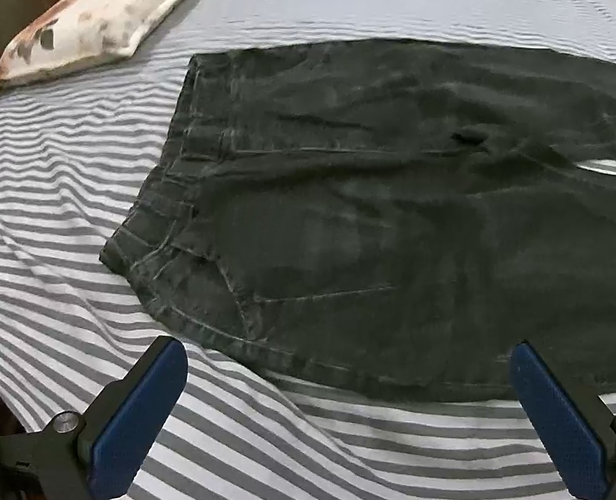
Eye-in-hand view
Tell me the distance from the viewpoint to the surface at <252, 144>. I need it in inches. Format: JSON -> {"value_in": 14.9}
Am I right that the surface at <264, 177> is closer to the camera than the surface at <471, 251>, or not? Format: JSON -> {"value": false}
Say the depth of the surface at <248, 111>. I need it in inches. Format: JSON -> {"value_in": 16.1}
i need the depth for the surface at <211, 54>
I need it in inches. Format: JSON -> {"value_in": 17.0}
